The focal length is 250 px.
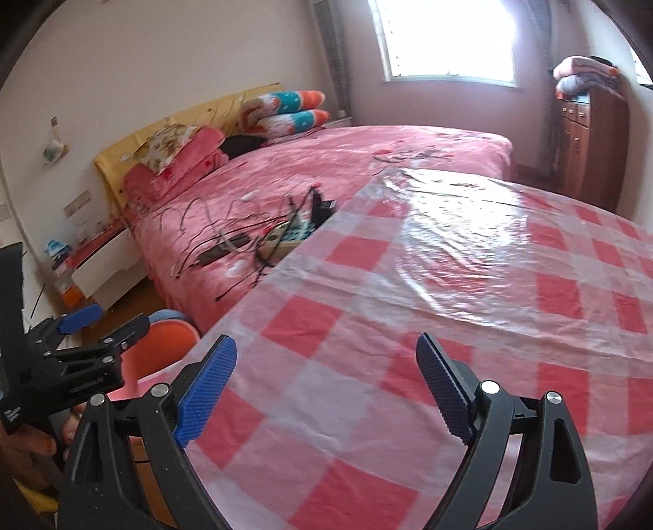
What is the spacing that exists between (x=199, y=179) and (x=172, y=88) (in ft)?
3.371

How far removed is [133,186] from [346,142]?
1367mm

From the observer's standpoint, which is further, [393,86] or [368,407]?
[393,86]

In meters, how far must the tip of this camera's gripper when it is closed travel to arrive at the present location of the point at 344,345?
0.063

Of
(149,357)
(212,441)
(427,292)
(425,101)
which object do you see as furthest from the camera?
(425,101)

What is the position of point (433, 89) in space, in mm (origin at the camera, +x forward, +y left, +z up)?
(1904, -1057, 1826)

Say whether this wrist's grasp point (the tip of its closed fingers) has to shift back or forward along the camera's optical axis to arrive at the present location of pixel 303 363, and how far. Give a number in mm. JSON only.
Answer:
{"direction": "forward", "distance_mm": 52}

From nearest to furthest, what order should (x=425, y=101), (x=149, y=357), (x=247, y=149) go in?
(x=149, y=357) → (x=247, y=149) → (x=425, y=101)

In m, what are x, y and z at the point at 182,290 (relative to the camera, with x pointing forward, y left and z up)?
(0.522, 0.346, -0.049)

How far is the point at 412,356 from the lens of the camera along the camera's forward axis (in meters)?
0.167

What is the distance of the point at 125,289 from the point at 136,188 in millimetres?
679

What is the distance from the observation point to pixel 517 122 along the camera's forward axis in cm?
154.9

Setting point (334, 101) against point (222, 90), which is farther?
point (334, 101)

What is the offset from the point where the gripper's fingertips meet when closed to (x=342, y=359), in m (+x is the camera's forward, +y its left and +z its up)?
(0.049, -0.009, -0.030)

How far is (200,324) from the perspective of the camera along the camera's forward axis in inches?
17.22

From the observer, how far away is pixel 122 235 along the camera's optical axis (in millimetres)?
1116

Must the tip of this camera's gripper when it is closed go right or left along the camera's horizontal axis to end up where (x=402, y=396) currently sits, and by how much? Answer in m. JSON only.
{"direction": "right", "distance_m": 0.047}

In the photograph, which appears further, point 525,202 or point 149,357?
point 149,357

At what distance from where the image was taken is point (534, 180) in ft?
5.247

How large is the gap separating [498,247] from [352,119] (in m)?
2.916

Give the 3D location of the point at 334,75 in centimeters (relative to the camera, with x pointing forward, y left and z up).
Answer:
(230.0, -7.0, 227.5)

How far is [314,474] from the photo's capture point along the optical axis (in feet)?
0.371

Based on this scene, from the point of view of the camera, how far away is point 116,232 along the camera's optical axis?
114.6 centimetres

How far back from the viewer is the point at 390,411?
5.45 inches

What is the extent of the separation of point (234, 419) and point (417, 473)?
12.8 centimetres

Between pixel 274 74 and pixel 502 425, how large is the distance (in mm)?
2933

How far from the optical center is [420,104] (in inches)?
82.30
